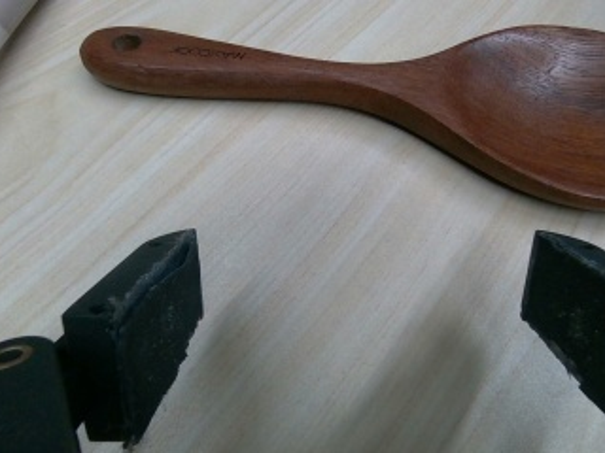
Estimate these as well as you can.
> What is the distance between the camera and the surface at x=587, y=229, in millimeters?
Roughly 126 mm from the viewpoint.
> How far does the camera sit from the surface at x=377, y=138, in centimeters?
I'd say 14.1 cm.
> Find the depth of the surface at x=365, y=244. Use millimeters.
Roughly 124 mm from the viewpoint.
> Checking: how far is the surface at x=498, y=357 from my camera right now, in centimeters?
The depth is 10.9 cm.
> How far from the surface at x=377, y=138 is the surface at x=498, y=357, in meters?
0.079 m or so.
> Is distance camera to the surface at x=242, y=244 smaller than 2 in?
No
